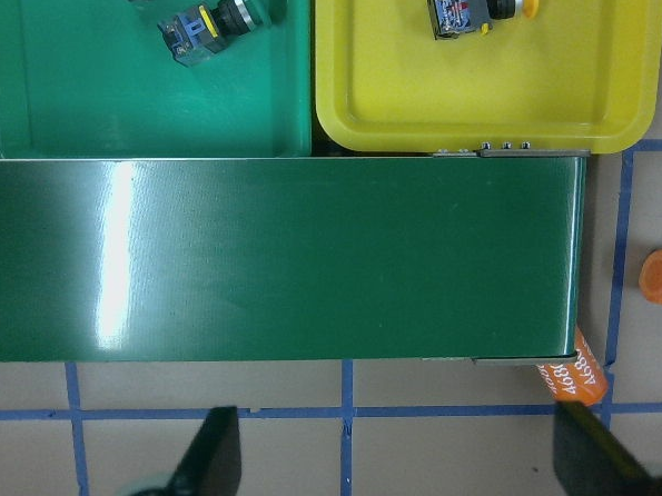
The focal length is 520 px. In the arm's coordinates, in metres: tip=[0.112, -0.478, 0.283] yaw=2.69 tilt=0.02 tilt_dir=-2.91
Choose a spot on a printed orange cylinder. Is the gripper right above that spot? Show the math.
Printed orange cylinder: pixel (573, 382)
Going straight down, the gripper lands at: (367, 279)
Error right in the picture ≈ 0.167 m
Error up in the picture ≈ -0.095 m
Picture right, in the arm's axes = (cos(yaw), sin(yaw)) = (cos(2.69), sin(2.69)) = (-0.900, 0.436)
Picture up, in the arm's axes = (-sin(yaw), cos(yaw)) = (-0.436, -0.900)
Move = error right × picture right + error up × picture up = 0.167 × (-0.900, 0.436) + (-0.095) × (-0.436, -0.900) = (-0.109, 0.158) m
Goal = tip + move = (0.112, -0.478) + (-0.109, 0.158) = (0.003, -0.320) m
Distance to move = √((-0.109)² + 0.158²) = 0.192 m
Lined up (within 0.02 m)? 0.192 ≥ 0.02, so no
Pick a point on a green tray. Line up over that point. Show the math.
Green tray: pixel (91, 85)
Going straight down, the gripper lands at: (367, 279)
Error right in the picture ≈ -0.218 m
Error up in the picture ≈ 0.153 m
Picture right, in the arm's axes = (cos(yaw), sin(yaw)) = (cos(2.69), sin(2.69)) = (-0.900, 0.436)
Picture up, in the arm's axes = (-sin(yaw), cos(yaw)) = (-0.436, -0.900)
Move = error right × picture right + error up × picture up = -0.218 × (-0.900, 0.436) + 0.153 × (-0.436, -0.900) = (0.129, -0.233) m
Goal = tip + move = (0.112, -0.478) + (0.129, -0.233) = (0.241, -0.711) m
Distance to move = √(0.129² + (-0.233)²) = 0.266 m
Lined up before the move (within 0.02 m)? 0.266 ≥ 0.02, so no
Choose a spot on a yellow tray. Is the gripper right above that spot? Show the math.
Yellow tray: pixel (564, 79)
Going straight down, the gripper lands at: (367, 279)
Error right in the picture ≈ 0.167 m
Error up in the picture ≈ 0.151 m
Picture right, in the arm's axes = (cos(yaw), sin(yaw)) = (cos(2.69), sin(2.69)) = (-0.900, 0.436)
Picture up, in the arm's axes = (-sin(yaw), cos(yaw)) = (-0.436, -0.900)
Move = error right × picture right + error up × picture up = 0.167 × (-0.900, 0.436) + 0.151 × (-0.436, -0.900) = (-0.216, -0.063) m
Goal = tip + move = (0.112, -0.478) + (-0.216, -0.063) = (-0.104, -0.541) m
Distance to move = √((-0.216)² + (-0.063)²) = 0.225 m
Lined up (within 0.02 m)? 0.225 ≥ 0.02, so no
